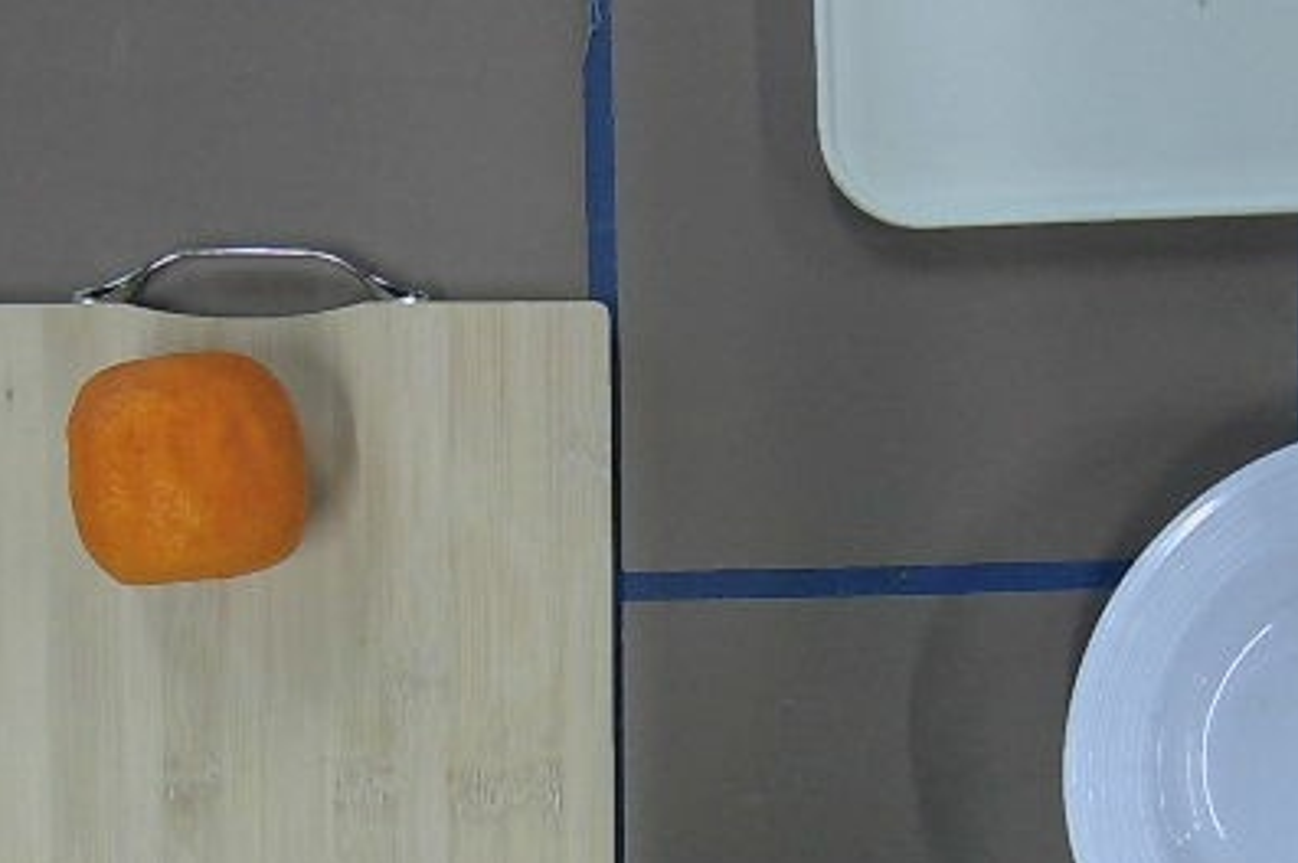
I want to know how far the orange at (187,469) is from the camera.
0.432 m
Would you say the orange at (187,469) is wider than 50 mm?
yes
